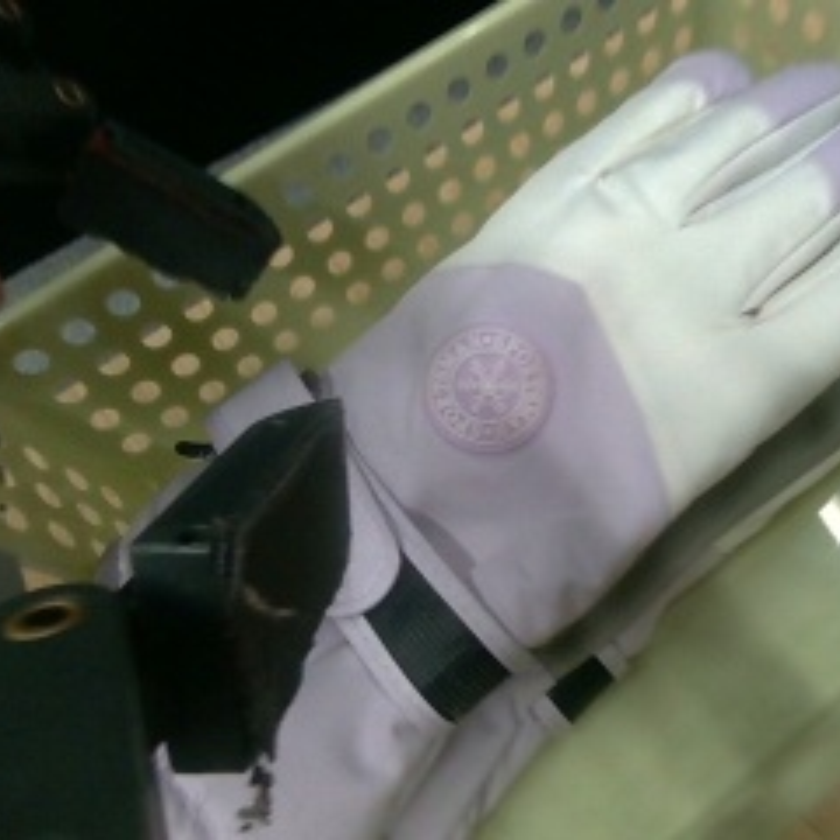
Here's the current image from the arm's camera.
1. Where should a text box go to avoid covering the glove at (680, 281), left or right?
left
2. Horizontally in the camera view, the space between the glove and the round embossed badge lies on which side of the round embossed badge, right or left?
right
